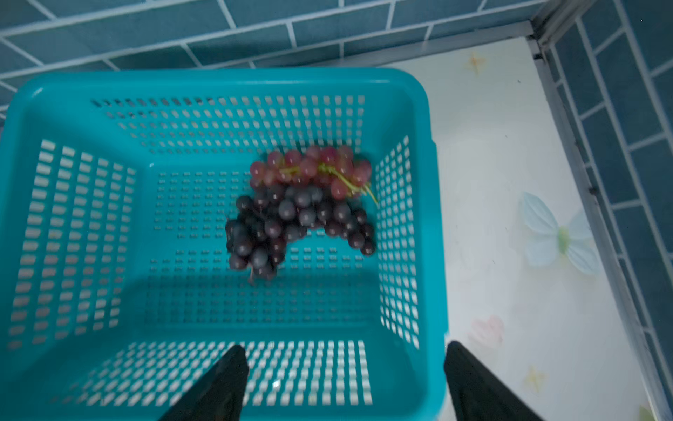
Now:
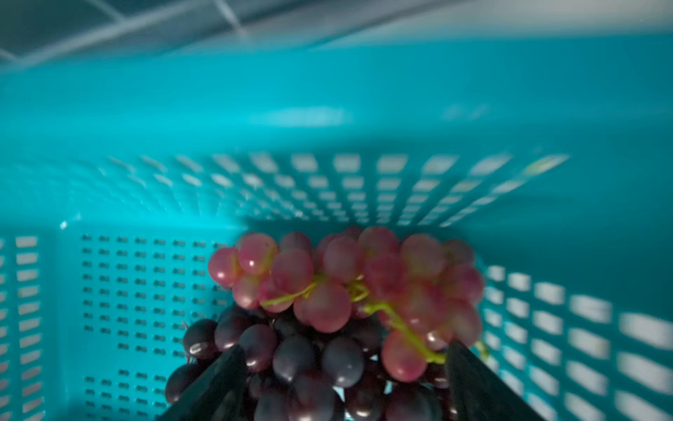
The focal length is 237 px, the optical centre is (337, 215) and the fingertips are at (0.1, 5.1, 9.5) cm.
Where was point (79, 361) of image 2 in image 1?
[148, 249]
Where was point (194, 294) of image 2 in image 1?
[230, 201]
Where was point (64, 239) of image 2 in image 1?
[149, 174]
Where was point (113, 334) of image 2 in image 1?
[174, 230]
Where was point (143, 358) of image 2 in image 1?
[194, 242]
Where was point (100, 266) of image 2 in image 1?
[169, 191]
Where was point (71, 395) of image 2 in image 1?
[139, 274]
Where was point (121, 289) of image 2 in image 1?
[182, 203]
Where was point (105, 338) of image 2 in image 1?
[168, 233]
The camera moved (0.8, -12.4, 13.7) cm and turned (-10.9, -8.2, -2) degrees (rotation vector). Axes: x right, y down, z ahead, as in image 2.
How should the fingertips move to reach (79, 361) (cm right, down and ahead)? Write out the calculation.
Match in image 1: (148, 249)
Lens distortion: small
Without the rotation = (148, 249) rotated by (10.9, 8.2, 2) degrees = (199, 197)
Parallax in y = 197 - 361 = -164 px
Pixels from centre = 197 - 215 = -18 px
Depth = (focal length * move down - pixels from centre * move ahead) / parallax = (237 * (-12.4) - (-18) * 13.7) / (-164) = (-2938.8 - (-246.6)) / (-164) = -2692.2 / (-164) = 16.4 cm
Right of the camera ~ -18.0 cm
Down from the camera ~ 9.4 cm
From the fingertips = (right, down, depth) - fingertips = (-18.0, 9.4, 16.4) - (0.1, 5.1, 9.5) = (-18.1, 4.3, 6.9) cm
Between the fingers? no
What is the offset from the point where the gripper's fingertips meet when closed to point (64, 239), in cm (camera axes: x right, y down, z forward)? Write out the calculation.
Match in image 1: (149, 174)
Lens distortion: small
Without the rotation = (149, 174) rotated by (10.9, 8.2, 2) degrees = (193, 126)
Parallax in x = 193 - 64 = 129 px
Pixels from centre = 193 - 337 = -144 px
Depth = (focal length * move right - pixels from centre * move ahead) / parallax = (237 * 0.8 - (-144) * 13.7) / 129 = (189.6 - (-1972.8)) / 129 = 2162.4 / 129 = 16.8 cm
Right of the camera = (x - centre x) * depth / focal length = (64 - 337) * 16.8 / 237 = -19.4 cm
Down from the camera = (y - centre y) * depth / focal length = (239 - 215) * 16.8 / 237 = 1.7 cm
From the fingertips = (right, down, depth) - fingertips = (-19.4, 1.7, 16.8) - (0.1, 5.1, 9.5) = (-19.5, -3.4, 7.3) cm
Between the fingers? no
